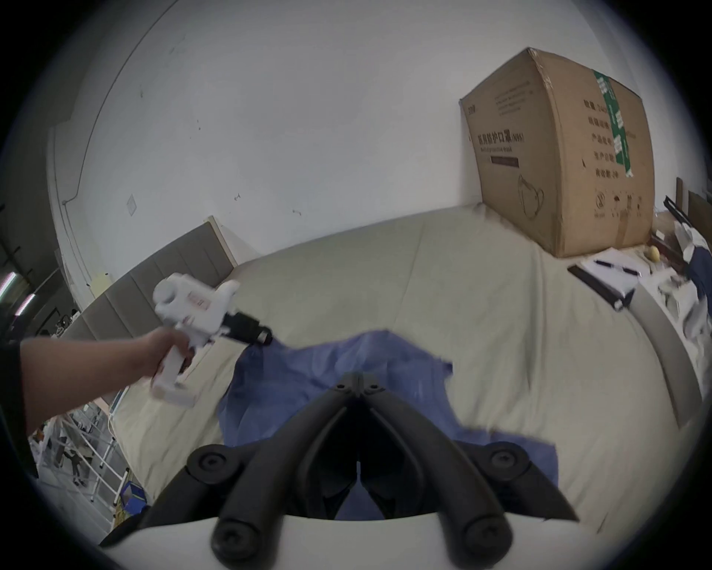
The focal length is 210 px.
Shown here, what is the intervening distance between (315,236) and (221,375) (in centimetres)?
87.4

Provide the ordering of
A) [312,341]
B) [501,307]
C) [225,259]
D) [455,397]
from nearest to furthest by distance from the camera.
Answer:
1. [455,397]
2. [501,307]
3. [312,341]
4. [225,259]

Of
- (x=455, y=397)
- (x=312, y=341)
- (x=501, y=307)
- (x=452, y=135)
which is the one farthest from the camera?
(x=452, y=135)

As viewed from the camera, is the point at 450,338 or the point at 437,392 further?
the point at 450,338

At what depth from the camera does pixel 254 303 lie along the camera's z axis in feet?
2.093

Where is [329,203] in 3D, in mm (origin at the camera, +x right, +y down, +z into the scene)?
(-131, -407, 997)

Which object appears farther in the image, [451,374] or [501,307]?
[501,307]

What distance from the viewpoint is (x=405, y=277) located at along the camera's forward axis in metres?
0.490

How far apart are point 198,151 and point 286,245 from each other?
86.2cm

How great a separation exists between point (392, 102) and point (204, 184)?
1.169m

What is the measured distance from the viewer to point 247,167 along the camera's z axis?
3.072 ft

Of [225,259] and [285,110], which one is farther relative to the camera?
[225,259]

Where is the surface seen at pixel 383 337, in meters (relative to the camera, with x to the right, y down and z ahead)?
(0.043, 0.080, 0.318)

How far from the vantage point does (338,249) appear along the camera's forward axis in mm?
806

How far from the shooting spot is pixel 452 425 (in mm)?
188

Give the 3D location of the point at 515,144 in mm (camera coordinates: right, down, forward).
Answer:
(453, -399, 396)

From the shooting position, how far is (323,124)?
2.570 feet

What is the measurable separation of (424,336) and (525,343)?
0.539 ft

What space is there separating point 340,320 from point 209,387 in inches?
13.19

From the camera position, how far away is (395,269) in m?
0.537

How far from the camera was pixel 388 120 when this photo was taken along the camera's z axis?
2.419 ft

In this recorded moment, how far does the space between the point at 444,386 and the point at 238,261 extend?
4.656 feet

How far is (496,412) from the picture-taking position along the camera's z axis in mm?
183
